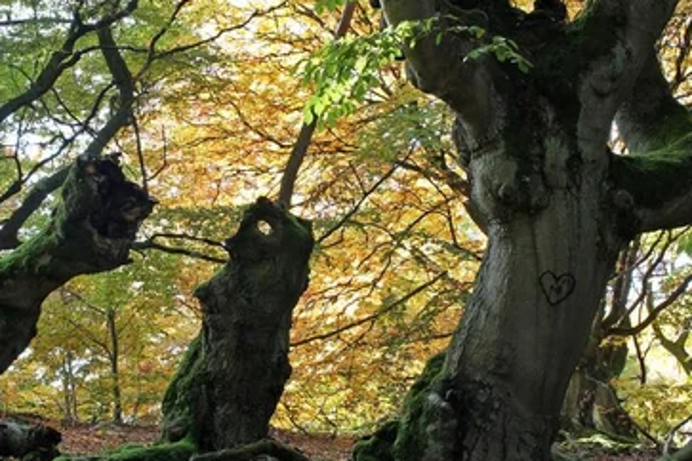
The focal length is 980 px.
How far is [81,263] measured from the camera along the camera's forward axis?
953cm

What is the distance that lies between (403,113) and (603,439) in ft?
20.5

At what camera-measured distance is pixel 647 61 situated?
6619 millimetres

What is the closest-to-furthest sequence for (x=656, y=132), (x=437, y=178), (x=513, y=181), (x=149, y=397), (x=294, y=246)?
1. (x=513, y=181)
2. (x=656, y=132)
3. (x=294, y=246)
4. (x=437, y=178)
5. (x=149, y=397)

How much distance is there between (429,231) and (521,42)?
1215cm

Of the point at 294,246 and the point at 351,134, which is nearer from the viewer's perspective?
the point at 294,246

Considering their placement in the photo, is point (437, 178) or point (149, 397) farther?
point (149, 397)

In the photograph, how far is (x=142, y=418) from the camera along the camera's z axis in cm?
2201

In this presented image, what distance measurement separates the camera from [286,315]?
34.5ft

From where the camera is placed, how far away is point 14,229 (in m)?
14.3

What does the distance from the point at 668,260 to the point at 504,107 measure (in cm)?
1189

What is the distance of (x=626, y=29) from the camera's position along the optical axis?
5.87 m

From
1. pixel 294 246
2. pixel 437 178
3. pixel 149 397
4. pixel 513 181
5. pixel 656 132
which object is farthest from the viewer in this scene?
pixel 149 397

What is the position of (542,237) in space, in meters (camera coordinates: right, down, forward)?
(1.08, 0.04, 5.48)

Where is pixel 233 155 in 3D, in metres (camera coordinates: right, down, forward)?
(-1.96, -1.31, 17.01)

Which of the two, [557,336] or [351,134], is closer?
[557,336]

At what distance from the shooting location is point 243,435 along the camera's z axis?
10.3 meters

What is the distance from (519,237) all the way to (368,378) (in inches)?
450

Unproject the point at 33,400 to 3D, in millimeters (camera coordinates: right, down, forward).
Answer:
(-6827, 3724, 20855)

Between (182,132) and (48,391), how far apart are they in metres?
7.67

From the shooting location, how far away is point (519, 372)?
5413 millimetres

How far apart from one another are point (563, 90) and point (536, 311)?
1.27 metres

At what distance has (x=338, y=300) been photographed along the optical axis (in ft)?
58.6
